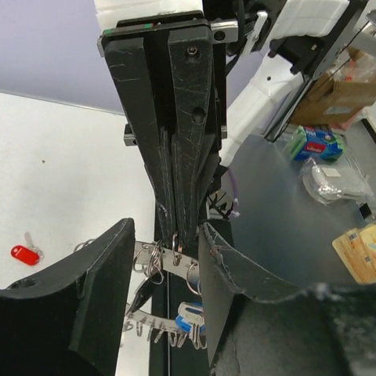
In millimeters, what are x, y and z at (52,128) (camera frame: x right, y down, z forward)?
(-304, -135, 681)

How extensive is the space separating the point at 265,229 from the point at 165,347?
1.074 ft

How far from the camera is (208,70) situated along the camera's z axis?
16.4 cm

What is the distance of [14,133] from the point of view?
2.107ft

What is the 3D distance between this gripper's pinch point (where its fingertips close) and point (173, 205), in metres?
0.04

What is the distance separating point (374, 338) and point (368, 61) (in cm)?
116.2

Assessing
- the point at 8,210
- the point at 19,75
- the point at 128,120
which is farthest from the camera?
the point at 19,75

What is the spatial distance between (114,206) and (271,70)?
37.1 cm

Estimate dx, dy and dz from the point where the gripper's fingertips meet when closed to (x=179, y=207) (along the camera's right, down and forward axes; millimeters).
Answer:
(6, -7, 39)

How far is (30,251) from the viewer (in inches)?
19.42

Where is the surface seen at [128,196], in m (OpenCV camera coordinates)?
(-0.121, 0.018, 0.625)

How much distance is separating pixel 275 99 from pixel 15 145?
1.698ft

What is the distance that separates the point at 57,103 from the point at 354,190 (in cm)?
75.2

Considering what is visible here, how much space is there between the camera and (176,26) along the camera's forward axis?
16.0cm

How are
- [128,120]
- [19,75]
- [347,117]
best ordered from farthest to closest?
[347,117]
[19,75]
[128,120]

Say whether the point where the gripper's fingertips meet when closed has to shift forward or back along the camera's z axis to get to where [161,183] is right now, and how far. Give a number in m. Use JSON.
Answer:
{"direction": "forward", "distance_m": 0.040}

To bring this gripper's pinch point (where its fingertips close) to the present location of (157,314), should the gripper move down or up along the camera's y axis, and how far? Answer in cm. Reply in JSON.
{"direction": "down", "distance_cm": 18.8}

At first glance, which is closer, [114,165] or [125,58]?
[125,58]

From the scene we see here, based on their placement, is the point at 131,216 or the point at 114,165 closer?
the point at 131,216

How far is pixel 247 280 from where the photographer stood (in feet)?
0.26

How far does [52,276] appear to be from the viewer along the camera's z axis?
0.255 ft

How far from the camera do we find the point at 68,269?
8.5 cm

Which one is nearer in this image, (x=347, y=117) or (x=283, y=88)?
(x=283, y=88)

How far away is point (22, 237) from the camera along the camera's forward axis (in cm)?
51.0

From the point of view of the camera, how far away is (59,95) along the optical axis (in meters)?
0.78

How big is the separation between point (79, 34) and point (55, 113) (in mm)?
183

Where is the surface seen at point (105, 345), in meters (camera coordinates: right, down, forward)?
(-0.026, 0.049, 0.093)
